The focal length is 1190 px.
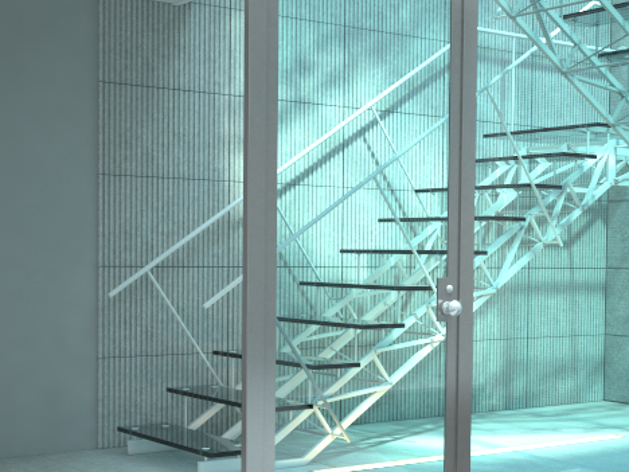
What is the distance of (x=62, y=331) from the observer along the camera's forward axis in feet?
17.2

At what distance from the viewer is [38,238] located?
5.17 m

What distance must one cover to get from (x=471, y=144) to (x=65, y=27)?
215 cm

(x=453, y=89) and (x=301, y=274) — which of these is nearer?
(x=301, y=274)

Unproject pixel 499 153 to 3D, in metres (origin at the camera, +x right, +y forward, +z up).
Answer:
(0.62, 3.99, 0.28)

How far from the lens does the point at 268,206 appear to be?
348cm

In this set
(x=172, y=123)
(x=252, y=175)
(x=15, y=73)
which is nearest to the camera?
(x=252, y=175)

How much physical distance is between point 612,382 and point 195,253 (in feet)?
6.98

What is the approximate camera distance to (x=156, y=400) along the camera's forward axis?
17.9 feet

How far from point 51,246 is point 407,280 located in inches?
79.5

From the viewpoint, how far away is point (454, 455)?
12.7ft

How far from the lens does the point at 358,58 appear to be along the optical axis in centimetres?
367

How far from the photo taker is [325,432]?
3599 millimetres

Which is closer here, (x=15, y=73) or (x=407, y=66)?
(x=407, y=66)

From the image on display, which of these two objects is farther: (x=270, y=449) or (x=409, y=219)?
(x=409, y=219)

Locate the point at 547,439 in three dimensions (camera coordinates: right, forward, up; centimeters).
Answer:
(82, 412, -71)

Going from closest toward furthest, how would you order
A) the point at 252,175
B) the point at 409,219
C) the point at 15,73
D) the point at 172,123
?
the point at 252,175, the point at 409,219, the point at 15,73, the point at 172,123

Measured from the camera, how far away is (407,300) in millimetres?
3778

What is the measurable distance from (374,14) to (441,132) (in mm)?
440

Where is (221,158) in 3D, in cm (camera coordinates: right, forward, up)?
(-43, 566, 36)

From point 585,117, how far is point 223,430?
241 cm

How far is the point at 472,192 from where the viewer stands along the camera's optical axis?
154 inches

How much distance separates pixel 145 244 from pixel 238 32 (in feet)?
3.64
